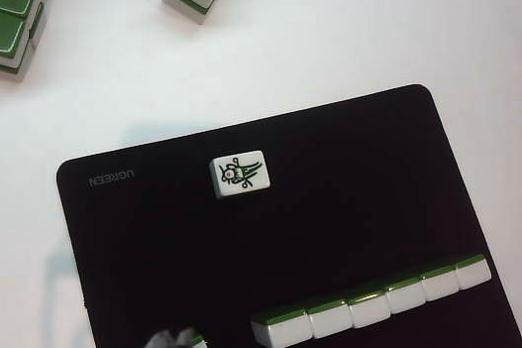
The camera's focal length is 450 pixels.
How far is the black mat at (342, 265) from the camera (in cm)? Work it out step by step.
Real span: about 36.6 cm
Opposite edges: (90, 321), (483, 235)
Span in the image = sqrt((483 - 90)^2 + (321 - 235)^2) = 402 px
Distance = focal length * real span / span in the image = 450 * 36.6 / 402 = 41.0 cm
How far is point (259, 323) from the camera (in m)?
0.34
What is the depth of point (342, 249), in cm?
39.9
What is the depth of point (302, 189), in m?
0.40
